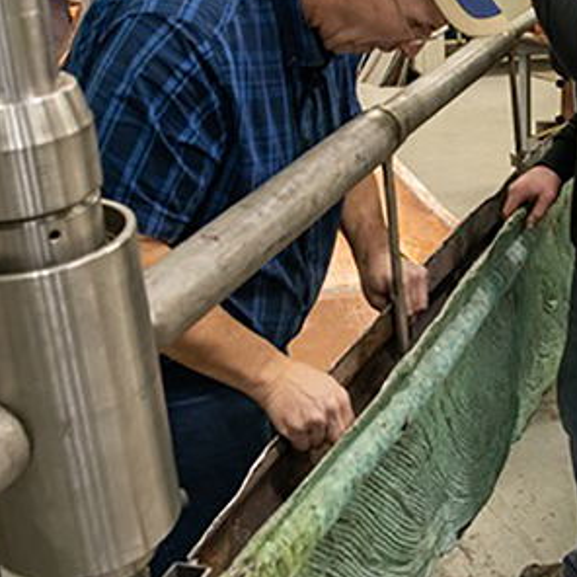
1. The steel cylinder at pixel (69, 402) is how far from the camera? Round it.
1.2 meters
